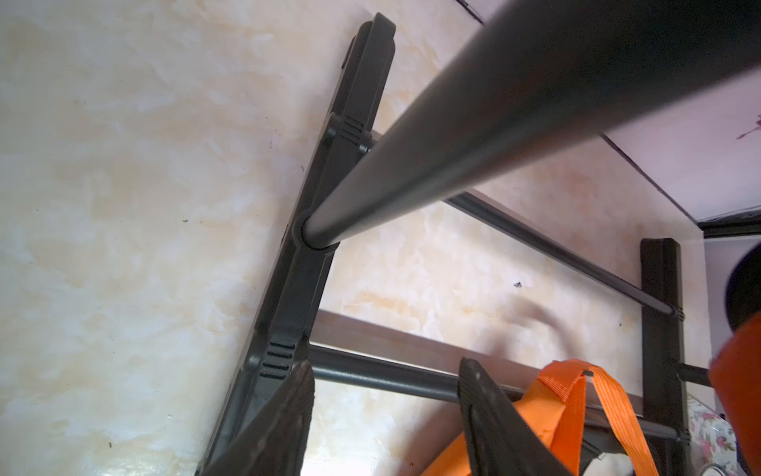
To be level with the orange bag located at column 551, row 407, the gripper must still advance 7.6 cm.
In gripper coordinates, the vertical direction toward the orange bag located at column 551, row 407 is down.
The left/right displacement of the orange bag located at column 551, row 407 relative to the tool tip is 14.3 cm right.
